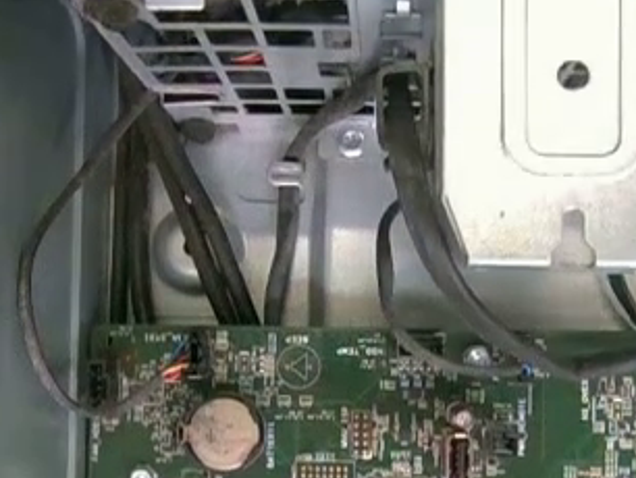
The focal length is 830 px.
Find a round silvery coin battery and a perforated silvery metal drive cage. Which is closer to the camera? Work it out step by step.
Round silvery coin battery: at (223, 433), depth ≈ 22.9 cm
Perforated silvery metal drive cage: at (570, 36), depth ≈ 15.4 cm
Depths: 15.4 < 22.9
Closer: perforated silvery metal drive cage
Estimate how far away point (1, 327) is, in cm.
18.6
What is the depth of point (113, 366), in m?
0.24
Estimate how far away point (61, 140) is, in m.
0.22
